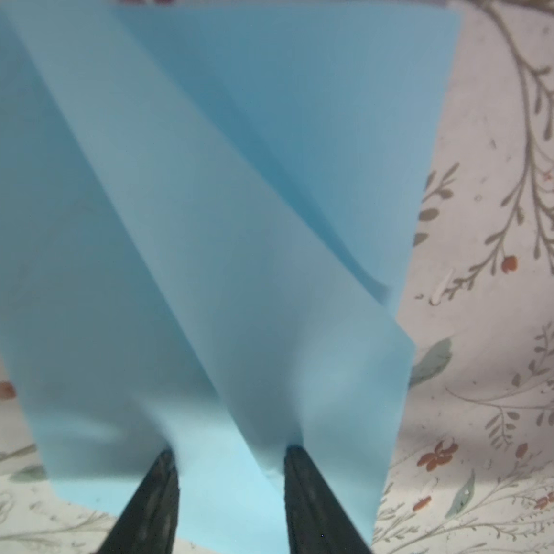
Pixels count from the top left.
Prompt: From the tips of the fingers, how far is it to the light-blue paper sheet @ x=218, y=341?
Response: Right now, the light-blue paper sheet @ x=218, y=341 is 0.040 m from the gripper tips.

